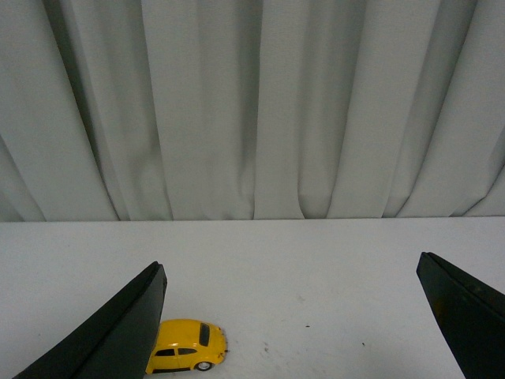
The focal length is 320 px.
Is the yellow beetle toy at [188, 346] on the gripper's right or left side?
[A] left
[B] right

A

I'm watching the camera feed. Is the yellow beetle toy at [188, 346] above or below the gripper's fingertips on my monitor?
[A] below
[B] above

A

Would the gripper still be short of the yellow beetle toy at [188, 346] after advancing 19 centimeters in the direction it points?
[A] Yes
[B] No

B

